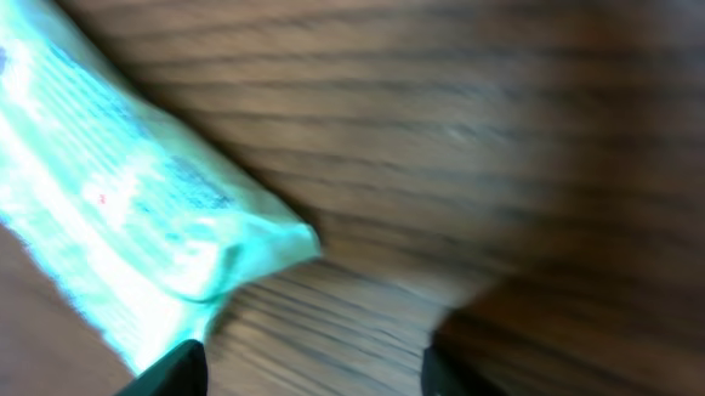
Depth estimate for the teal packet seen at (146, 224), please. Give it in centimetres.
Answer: about 9.8 cm
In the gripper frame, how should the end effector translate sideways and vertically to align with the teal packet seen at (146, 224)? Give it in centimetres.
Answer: left by 4.3 cm / up by 2.9 cm
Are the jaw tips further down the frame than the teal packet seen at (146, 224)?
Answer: yes
